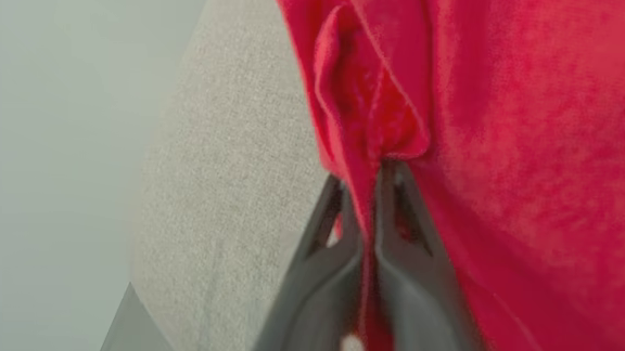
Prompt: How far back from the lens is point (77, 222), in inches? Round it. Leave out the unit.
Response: 39

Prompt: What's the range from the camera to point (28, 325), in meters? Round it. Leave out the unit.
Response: 1.01

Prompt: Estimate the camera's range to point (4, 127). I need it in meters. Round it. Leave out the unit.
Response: 0.88

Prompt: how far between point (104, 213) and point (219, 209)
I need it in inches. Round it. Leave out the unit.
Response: 29

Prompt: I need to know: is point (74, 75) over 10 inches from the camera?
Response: yes

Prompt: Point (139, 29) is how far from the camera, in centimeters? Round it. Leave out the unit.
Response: 107

